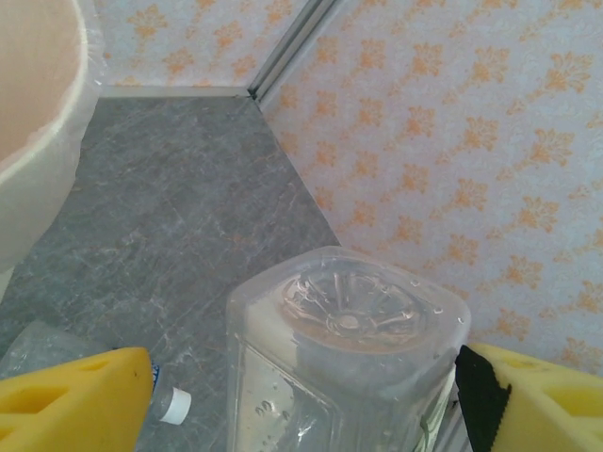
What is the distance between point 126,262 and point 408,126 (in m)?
0.474

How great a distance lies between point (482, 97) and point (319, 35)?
0.311m

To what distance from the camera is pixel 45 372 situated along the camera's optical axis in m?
0.077

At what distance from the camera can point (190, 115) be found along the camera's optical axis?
24.10 inches

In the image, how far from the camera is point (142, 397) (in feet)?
0.299

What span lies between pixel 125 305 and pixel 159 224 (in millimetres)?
117

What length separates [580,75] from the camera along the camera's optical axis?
459mm

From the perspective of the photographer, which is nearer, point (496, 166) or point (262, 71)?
point (496, 166)

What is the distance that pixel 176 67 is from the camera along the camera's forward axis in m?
0.610

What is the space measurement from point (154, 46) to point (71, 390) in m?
0.590

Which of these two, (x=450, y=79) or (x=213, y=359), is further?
(x=450, y=79)

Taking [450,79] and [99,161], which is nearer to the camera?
[99,161]

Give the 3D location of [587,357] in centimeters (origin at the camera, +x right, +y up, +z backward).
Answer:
(42.4, -19.1, -53.6)

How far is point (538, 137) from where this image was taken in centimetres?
50.3

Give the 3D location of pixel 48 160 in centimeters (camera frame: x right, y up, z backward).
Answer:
(-9.5, 2.5, -14.0)

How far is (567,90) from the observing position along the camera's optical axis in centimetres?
47.1

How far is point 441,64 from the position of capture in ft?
1.827

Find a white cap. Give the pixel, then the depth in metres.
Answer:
(174, 406), 0.356 metres
